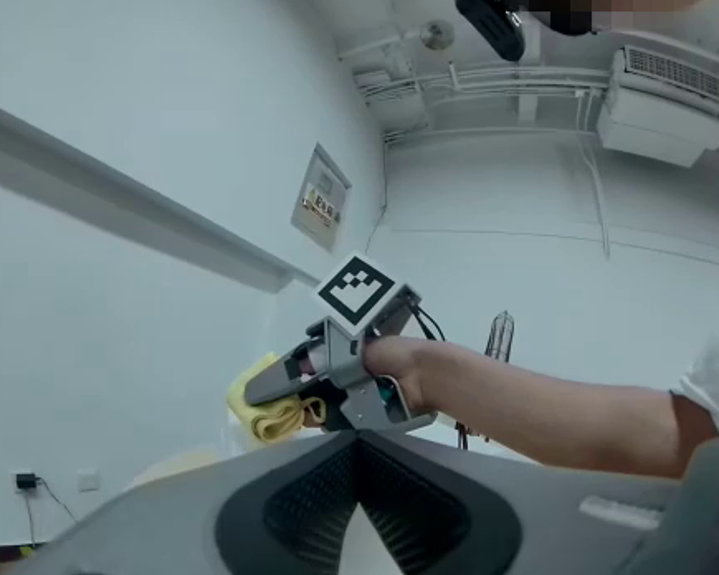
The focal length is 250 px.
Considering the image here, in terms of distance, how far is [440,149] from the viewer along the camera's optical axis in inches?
81.94

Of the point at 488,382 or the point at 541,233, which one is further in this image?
the point at 541,233

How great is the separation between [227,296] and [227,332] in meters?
0.183

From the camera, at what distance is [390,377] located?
212mm

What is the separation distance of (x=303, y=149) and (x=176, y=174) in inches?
29.37

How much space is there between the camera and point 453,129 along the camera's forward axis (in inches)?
77.90

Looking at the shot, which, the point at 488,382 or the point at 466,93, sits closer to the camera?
the point at 488,382

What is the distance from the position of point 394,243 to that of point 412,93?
122.4 cm

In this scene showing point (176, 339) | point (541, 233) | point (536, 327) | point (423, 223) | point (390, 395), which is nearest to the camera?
point (390, 395)

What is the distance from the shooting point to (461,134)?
79.08 inches

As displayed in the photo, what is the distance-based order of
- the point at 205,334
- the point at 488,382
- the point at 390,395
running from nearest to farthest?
the point at 488,382 < the point at 390,395 < the point at 205,334

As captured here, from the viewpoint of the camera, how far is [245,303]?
123.0 centimetres

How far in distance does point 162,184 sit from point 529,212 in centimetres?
215.1

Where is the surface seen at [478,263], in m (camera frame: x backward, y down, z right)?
(-1.708, -0.181, 0.848)

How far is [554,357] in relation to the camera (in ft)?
4.366

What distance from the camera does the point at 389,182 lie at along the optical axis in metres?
2.218

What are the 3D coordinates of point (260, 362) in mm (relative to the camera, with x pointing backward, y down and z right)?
(-253, 81, -108)

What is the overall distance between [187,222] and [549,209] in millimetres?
2244

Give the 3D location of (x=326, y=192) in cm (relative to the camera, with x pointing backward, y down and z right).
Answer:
(-157.6, -61.8, -21.0)

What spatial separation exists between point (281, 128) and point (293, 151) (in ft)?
0.440

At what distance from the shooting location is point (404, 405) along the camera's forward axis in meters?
0.199

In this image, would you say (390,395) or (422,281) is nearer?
(390,395)

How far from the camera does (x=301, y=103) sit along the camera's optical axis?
1.236 meters
